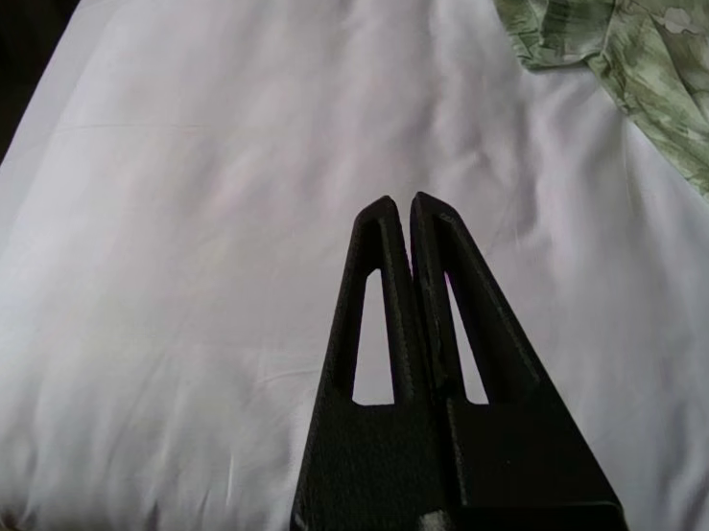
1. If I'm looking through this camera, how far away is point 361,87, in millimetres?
407 millimetres
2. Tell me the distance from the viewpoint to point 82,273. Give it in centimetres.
30.5 centimetres
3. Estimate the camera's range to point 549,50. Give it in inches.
16.8 inches
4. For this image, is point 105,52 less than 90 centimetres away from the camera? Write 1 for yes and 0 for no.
1
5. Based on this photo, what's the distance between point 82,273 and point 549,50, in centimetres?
33.4 centimetres
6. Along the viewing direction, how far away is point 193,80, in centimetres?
39.4 centimetres
